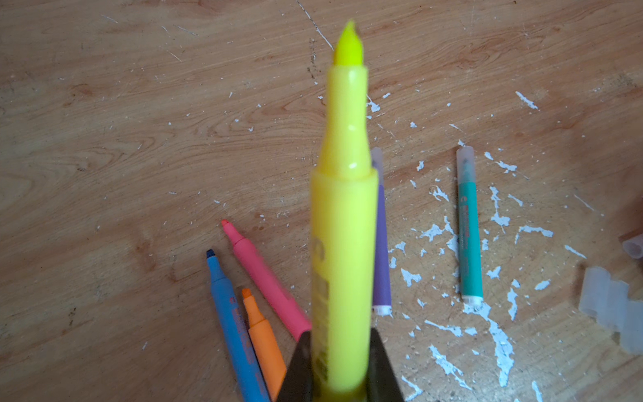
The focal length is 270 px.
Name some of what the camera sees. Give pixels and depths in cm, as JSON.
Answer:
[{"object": "blue pen", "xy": [234, 331], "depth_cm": 20.0}, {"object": "yellow pen", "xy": [342, 229], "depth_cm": 6.0}]

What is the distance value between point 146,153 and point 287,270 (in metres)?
0.17

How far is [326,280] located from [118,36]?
1.265ft

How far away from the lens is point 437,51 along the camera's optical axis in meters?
0.32

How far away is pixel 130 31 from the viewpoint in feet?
1.03

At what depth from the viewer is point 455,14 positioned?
0.34 m

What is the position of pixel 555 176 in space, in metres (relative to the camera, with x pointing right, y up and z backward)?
(0.232, 0.022, -0.260)

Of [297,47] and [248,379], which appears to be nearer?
[248,379]

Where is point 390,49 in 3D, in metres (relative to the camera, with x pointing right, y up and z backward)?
(0.083, 0.167, -0.314)

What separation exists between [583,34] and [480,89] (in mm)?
186

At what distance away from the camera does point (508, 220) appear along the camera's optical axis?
244mm

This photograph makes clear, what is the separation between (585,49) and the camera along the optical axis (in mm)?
322

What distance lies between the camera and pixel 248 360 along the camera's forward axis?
0.636 ft

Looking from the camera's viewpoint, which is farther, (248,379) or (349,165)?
(248,379)

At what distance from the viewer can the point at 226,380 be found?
201 mm

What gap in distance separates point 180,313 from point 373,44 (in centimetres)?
31.9

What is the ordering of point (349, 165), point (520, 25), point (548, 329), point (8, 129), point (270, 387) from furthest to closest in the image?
point (520, 25)
point (8, 129)
point (548, 329)
point (270, 387)
point (349, 165)

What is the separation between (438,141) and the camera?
0.892 ft
